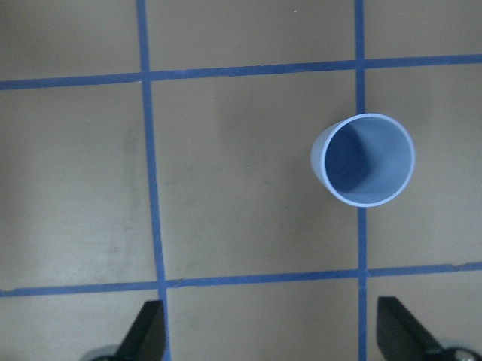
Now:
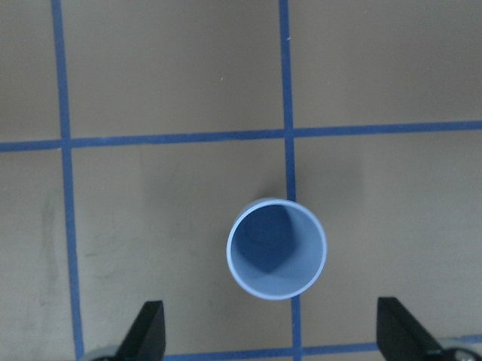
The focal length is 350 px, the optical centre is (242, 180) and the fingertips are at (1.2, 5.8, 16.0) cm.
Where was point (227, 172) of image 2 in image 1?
[299, 103]
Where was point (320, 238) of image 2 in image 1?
[408, 150]
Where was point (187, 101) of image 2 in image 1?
[261, 35]
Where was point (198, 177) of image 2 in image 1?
[271, 108]
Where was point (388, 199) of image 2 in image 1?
[456, 128]
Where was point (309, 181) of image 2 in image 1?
[379, 111]
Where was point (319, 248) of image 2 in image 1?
[406, 160]
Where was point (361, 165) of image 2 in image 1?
[430, 94]
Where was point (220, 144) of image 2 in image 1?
[293, 75]
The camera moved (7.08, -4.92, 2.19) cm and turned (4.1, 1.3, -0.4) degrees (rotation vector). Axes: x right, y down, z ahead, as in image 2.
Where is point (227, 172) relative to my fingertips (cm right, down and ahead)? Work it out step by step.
Same point in image 1: (299, 103)
Lens distortion: small
Corrected for the turn = (299, 103) rotated by (-4.1, -1.3, 0.4) degrees = (291, 129)
Disparity in x = 291 - 227 = 64 px
Pixels from centre = 291 - 242 = 49 px
Depth = (focal length * move right - pixels from centre * move ahead) / disparity = (350 * 7.08 - 49 * 2.19) / 64 = (2478 - 107.31) / 64 = 2370.69 / 64 = 37.0 cm
Right of the camera = (x - centre x) * depth / focal length = (227 - 242) * 37.0 / 350 = -1.6 cm
Down from the camera = (y - centre y) * depth / focal length = (172 - 180) * 37.0 / 350 = -0.8 cm
From the fingertips = (right, down, depth) - fingertips = (-1.6, -0.8, 37.0) - (1.2, 5.8, 16.0) = (-2.8, -6.6, 21.0) cm
Between the fingers? no
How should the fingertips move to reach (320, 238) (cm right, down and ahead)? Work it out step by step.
Same point in image 1: (408, 150)
Lens distortion: small
Corrected for the turn = (408, 150) rotated by (-4.1, -1.3, 0.4) degrees = (398, 176)
Disparity in x = 398 - 320 = 78 px
Pixels from centre = 398 - 242 = 156 px
Depth = (focal length * move right - pixels from centre * move ahead) / disparity = (350 * 7.08 - 156 * 2.19) / 78 = (2478 - 341.64) / 78 = 2136.36 / 78 = 27.4 cm
Right of the camera = (x - centre x) * depth / focal length = (320 - 242) * 27.4 / 350 = 6.1 cm
Down from the camera = (y - centre y) * depth / focal length = (238 - 180) * 27.4 / 350 = 4.5 cm
From the fingertips = (right, down, depth) - fingertips = (6.1, 4.5, 27.4) - (1.2, 5.8, 16.0) = (4.9, -1.3, 11.4) cm
Between the fingers? no
